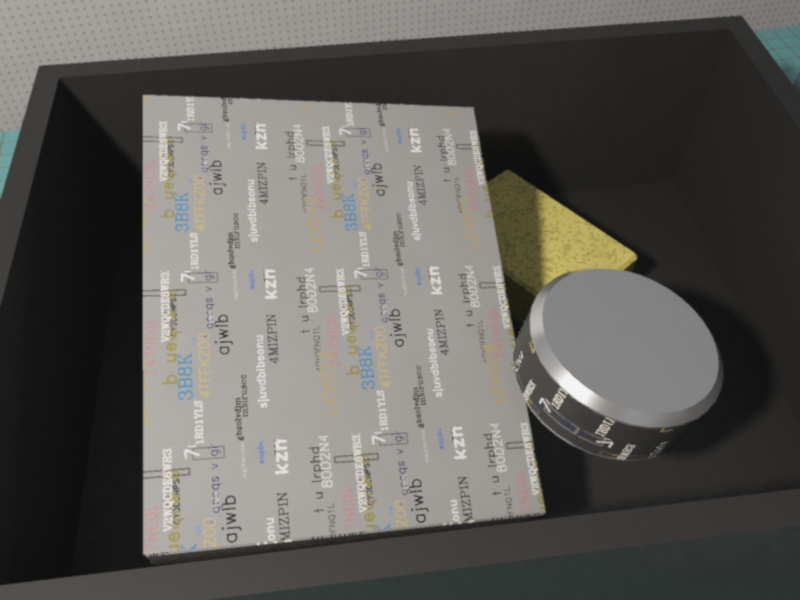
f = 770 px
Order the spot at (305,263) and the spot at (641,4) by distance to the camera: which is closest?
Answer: The spot at (305,263)
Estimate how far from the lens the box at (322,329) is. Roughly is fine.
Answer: 0.34 meters
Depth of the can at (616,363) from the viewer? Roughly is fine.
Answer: 0.32 meters
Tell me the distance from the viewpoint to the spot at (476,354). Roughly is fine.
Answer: 0.35 meters
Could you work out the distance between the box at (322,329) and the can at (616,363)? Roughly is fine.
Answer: 0.12 meters
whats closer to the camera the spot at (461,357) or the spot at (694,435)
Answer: The spot at (461,357)
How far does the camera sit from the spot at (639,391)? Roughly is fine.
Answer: 0.31 meters
